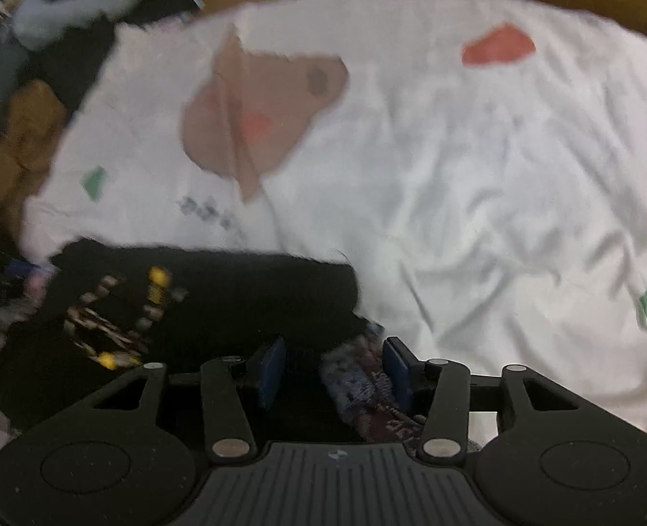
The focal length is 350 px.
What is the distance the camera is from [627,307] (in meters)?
0.15

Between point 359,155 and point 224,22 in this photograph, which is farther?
point 224,22

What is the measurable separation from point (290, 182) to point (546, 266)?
179 millimetres

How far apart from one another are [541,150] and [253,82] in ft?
0.85

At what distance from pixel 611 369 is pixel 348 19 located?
0.38 m

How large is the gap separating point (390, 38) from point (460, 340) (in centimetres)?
27.2

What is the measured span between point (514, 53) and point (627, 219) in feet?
0.56

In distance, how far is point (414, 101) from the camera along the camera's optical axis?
0.25 metres

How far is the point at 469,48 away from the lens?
252 mm

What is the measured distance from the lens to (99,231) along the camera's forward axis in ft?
1.04

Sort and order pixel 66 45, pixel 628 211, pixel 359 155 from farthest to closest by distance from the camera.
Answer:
pixel 66 45 > pixel 359 155 > pixel 628 211

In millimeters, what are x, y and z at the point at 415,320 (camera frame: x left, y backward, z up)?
(-51, -193, -32)

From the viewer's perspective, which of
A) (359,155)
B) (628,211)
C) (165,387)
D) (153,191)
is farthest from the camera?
(153,191)

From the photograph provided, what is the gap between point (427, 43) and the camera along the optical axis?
0.27m

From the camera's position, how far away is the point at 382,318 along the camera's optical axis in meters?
0.20

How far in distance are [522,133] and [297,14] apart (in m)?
0.30

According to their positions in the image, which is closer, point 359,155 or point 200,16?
point 359,155

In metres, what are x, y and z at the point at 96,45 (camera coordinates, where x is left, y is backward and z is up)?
(0.362, -0.403, 0.339)

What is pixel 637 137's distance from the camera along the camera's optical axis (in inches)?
6.83

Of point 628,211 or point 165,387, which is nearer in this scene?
point 165,387

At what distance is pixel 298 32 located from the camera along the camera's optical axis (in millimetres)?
331

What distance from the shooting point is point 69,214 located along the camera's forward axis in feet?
1.16

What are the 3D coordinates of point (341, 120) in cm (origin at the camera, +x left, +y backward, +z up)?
(-1.3, -26.2, 10.9)
